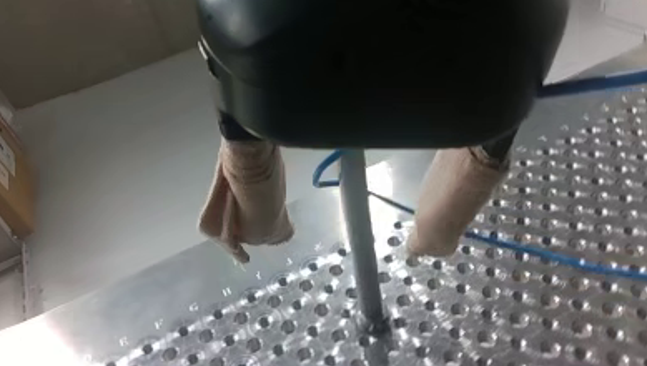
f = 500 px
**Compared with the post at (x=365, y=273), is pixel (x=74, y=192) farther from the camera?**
Yes

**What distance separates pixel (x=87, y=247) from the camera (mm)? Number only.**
1388

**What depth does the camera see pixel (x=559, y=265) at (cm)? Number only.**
27.0

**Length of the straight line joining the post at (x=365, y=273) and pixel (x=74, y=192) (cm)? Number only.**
158.7

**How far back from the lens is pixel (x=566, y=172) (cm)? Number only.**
32.7

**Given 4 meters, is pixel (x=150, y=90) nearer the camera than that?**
Yes

